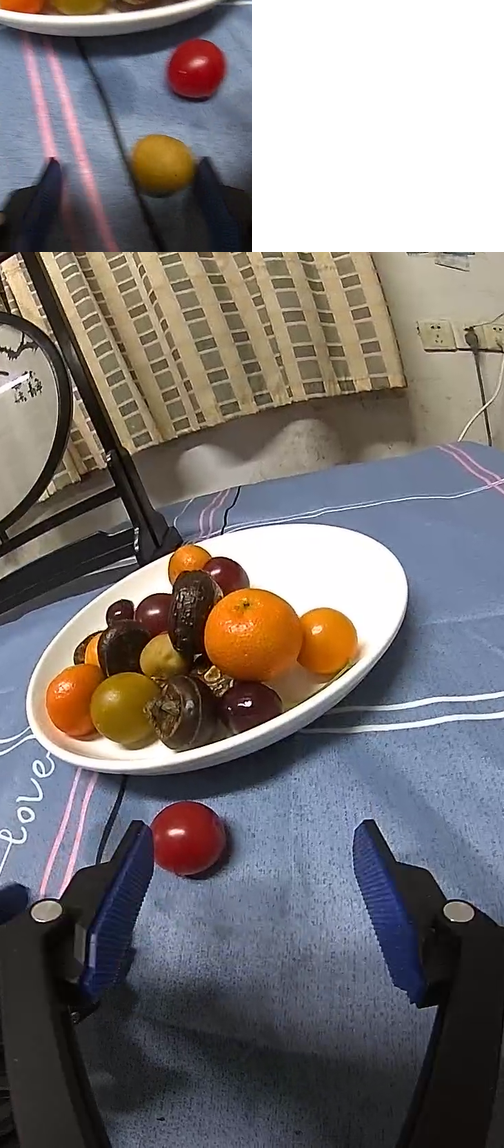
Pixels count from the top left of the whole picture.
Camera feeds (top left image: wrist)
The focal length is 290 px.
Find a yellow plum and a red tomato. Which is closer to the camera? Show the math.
Yellow plum: pixel (162, 165), depth ~ 10.7 cm
Red tomato: pixel (196, 68), depth ~ 13.9 cm
Compare the depths: 10.7 < 13.9
Closer: yellow plum
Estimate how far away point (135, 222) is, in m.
0.116
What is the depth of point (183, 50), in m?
0.143
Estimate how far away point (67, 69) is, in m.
0.164
